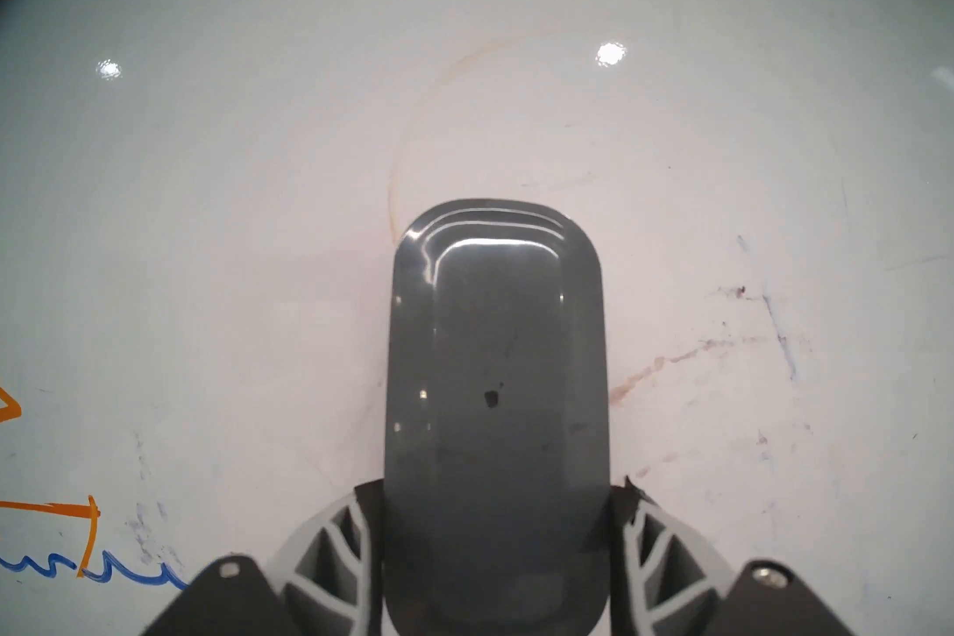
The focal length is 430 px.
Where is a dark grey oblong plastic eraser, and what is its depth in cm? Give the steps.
Pixel: (498, 418)
Opposite edges: (386, 433), (608, 435)
Span in pixels = √((608 − 386)² + (435 − 433)²) = 222 px
Real span ≈ 5.8 cm
Depth = focal length × real span / span in pixels = 430 × 5.8 / 222 = 11.2 cm
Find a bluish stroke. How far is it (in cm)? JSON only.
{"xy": [164, 575], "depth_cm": 14.2}
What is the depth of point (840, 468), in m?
0.194
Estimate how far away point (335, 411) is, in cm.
15.1
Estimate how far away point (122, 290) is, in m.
0.134
